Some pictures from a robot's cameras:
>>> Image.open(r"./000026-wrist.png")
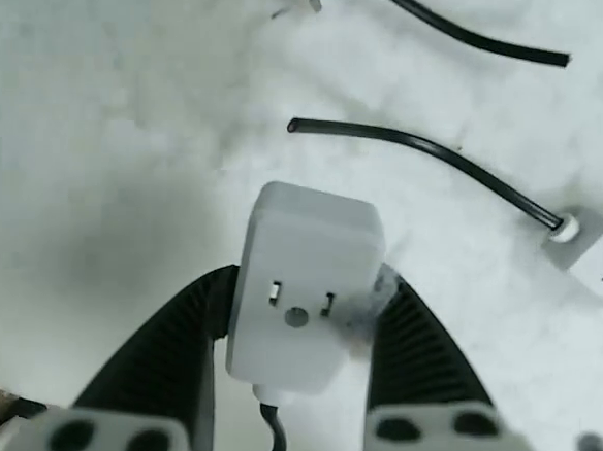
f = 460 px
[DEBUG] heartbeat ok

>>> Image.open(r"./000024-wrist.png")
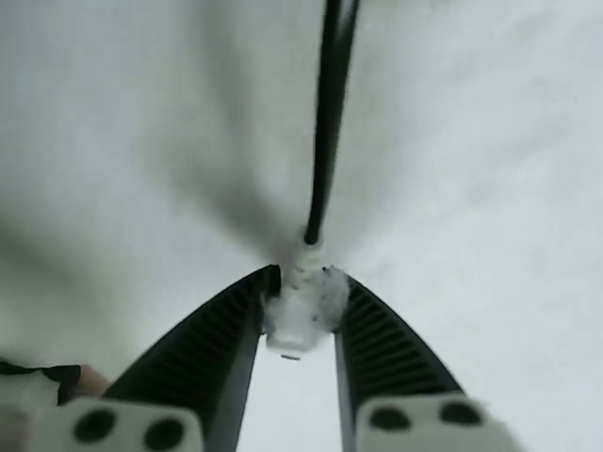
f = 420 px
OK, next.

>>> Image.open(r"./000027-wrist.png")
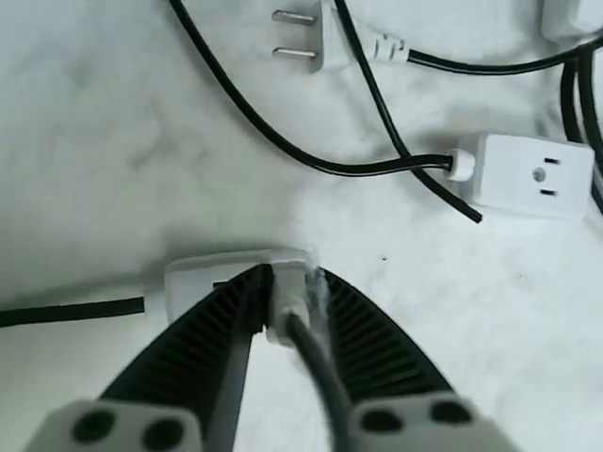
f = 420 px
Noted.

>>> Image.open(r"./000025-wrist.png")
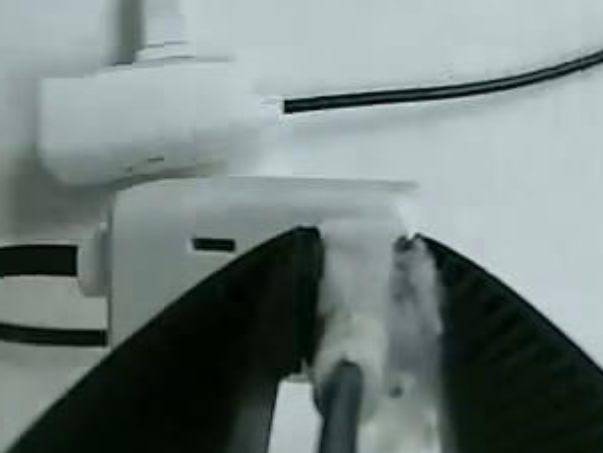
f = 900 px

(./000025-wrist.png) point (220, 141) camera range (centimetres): 22
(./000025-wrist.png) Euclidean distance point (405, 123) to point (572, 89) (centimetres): 5
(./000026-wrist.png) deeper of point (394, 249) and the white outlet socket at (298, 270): point (394, 249)
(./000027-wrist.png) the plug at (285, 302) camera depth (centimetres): 12
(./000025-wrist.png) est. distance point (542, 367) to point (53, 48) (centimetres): 18
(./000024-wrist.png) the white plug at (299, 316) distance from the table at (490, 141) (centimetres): 7
